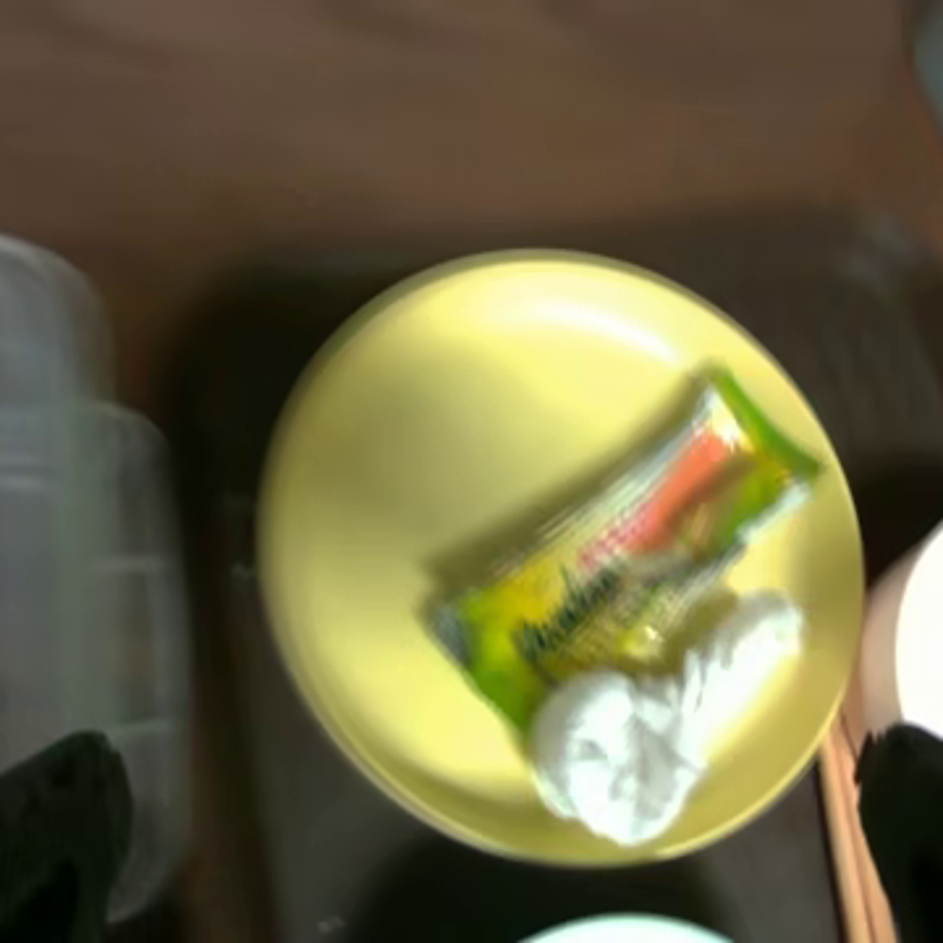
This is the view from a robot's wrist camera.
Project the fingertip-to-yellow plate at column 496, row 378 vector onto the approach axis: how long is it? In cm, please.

19.7cm

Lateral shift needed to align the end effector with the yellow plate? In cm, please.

right by 0.3cm

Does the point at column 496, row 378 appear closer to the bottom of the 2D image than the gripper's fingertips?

no

